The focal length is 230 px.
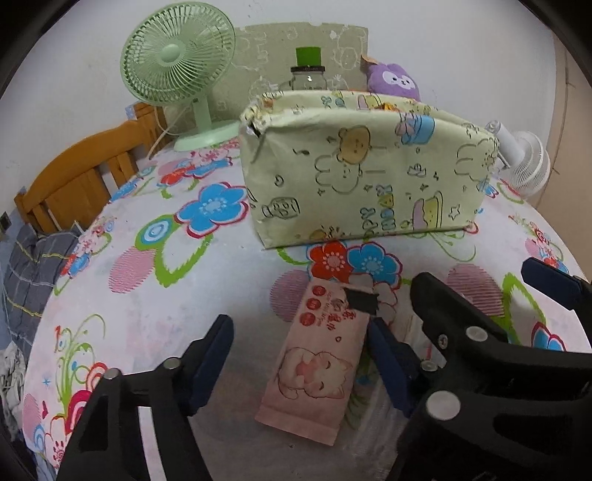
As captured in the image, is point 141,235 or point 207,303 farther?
point 141,235

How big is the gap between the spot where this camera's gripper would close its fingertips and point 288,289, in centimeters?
2.1

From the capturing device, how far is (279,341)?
12.1 centimetres

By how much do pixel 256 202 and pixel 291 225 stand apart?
1.13 inches

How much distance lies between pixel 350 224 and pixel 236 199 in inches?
5.03

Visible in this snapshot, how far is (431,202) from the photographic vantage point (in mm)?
148

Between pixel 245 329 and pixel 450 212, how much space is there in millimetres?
178

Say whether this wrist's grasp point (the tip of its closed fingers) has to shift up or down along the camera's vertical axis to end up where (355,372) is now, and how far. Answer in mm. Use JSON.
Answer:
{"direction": "down", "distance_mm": 21}

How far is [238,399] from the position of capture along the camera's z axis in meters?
0.098

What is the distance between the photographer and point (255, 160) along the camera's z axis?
0.113 metres

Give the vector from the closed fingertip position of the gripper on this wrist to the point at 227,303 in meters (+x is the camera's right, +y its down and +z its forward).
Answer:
(-0.045, -0.006, 0.009)

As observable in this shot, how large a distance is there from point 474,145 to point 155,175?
422 mm

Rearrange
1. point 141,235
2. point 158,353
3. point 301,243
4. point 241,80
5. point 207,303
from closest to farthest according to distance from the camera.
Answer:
point 158,353, point 207,303, point 301,243, point 141,235, point 241,80

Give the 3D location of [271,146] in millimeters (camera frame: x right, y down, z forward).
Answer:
(-14, -57, 106)

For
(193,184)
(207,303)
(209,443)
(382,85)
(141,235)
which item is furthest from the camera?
(382,85)

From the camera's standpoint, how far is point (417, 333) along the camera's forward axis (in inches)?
4.55

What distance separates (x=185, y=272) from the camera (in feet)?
0.522

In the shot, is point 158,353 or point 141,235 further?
point 141,235

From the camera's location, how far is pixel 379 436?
0.261 feet

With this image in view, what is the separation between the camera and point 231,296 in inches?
5.61

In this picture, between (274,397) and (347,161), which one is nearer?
(274,397)

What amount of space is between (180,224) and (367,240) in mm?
173

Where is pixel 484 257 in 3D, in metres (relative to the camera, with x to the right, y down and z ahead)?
(0.163, -0.001, 0.152)

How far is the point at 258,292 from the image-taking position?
144mm

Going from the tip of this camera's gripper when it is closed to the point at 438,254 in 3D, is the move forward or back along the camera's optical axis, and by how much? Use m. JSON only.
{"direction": "forward", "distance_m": 0.027}

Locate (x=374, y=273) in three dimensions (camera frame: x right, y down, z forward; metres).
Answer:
(0.052, 0.010, 0.149)

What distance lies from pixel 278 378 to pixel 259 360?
0.018 meters
